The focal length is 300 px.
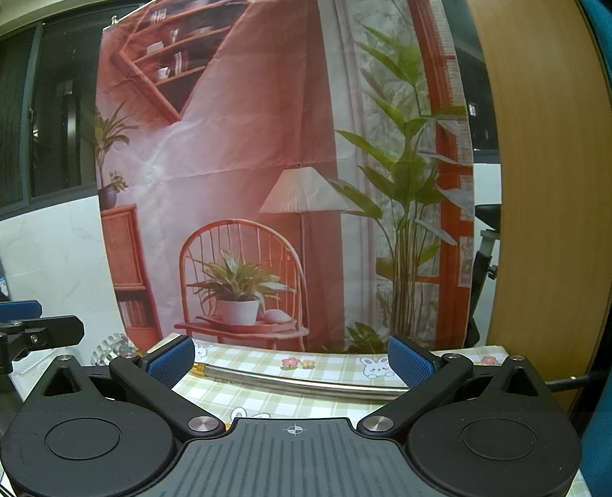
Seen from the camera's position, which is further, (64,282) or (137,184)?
(64,282)

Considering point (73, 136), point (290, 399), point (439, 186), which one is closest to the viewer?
point (290, 399)

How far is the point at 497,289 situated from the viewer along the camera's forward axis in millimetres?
618

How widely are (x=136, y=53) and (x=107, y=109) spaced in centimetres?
23.6

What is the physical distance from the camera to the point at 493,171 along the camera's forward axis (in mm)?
1107

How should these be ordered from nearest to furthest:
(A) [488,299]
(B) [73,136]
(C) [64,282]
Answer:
1. (A) [488,299]
2. (C) [64,282]
3. (B) [73,136]

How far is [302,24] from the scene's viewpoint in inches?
27.18

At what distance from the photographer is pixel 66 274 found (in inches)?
45.06

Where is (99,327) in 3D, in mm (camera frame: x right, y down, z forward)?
(-1077, 398, 1238)

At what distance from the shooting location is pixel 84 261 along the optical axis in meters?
1.185

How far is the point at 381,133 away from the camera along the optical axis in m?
0.738

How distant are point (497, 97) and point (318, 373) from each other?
753mm

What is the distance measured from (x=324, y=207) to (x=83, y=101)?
270.9cm

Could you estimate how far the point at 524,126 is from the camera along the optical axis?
47.4 centimetres

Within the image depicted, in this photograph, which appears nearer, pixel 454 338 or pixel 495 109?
pixel 495 109

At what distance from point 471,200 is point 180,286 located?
0.929 m

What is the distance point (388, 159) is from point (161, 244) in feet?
2.418

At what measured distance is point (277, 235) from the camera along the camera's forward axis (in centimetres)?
83.4

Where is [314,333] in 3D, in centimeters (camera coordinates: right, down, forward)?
(2.8, 26.1, 88.8)

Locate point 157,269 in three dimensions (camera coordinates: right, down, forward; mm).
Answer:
(-495, 65, 909)

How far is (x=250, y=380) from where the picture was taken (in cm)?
55.9

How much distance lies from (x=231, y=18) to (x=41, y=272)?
4.762 ft

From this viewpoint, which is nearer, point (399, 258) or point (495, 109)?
point (495, 109)
